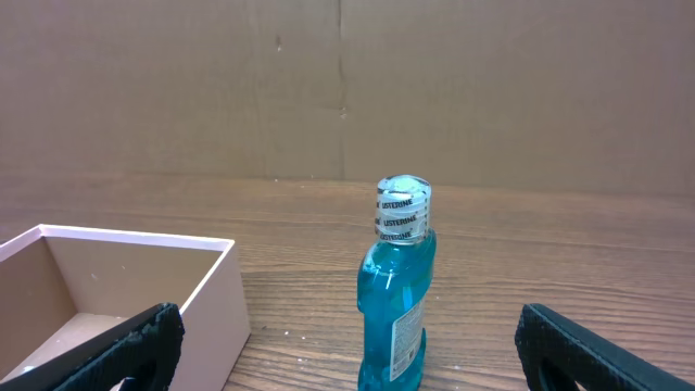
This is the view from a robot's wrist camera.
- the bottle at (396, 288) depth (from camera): 20 centimeters
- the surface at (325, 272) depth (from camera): 41 centimeters
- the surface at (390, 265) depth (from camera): 20 centimeters
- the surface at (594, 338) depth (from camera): 7 centimeters
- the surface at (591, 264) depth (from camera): 41 centimeters
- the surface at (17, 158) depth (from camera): 73 centimeters
